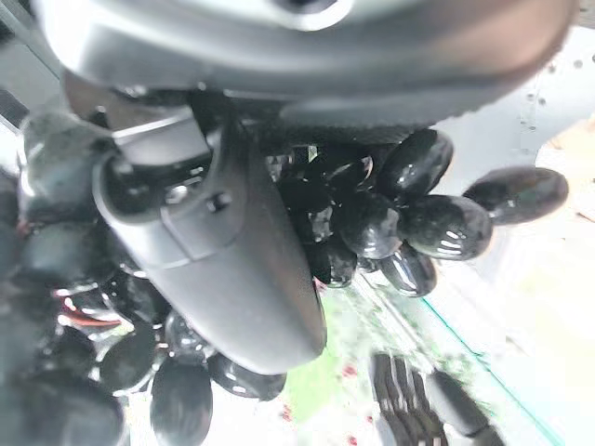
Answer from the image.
**Compared with the spot at [496, 177], is the spot at [265, 56] closer to the camera?**
Yes

**What is the depth value of the spot at [200, 345], in centimeters? Use a full sentence.**
In camera coordinates, the spot at [200, 345] has a depth of 7.5cm.

**Determine whether the spot at [20, 218] is located at a distance greater than 10cm from the camera.**
No

**From where this photo was taken, how far away is the spot at [110, 231], in centimeters? Tell me briefly.**
The spot at [110, 231] appears at a camera distance of 6.6cm.

**Taking depth into account, what's the distance between the spot at [105, 357] and the spot at [496, 177], in centimeters? Use a full sentence.**
Taking depth into account, the spot at [105, 357] and the spot at [496, 177] are 12.3cm apart.

**For this image, determine the depth of the spot at [105, 357]. Give it in centimeters. Use a full sentence.**
The image puts the spot at [105, 357] at a depth of 7.5cm.

**I need the actual distance from the spot at [200, 345] to the spot at [265, 56], not the on-screen one. Give it in centimeters. Use a full sentence.**
A string stretched from the spot at [200, 345] to the spot at [265, 56] would measure 6.9cm.

**How far away from the viewer does the spot at [42, 299] sit, in centimeters? Use a full sentence.**
Relative to the camera, the spot at [42, 299] sits at a depth of 6.2cm.

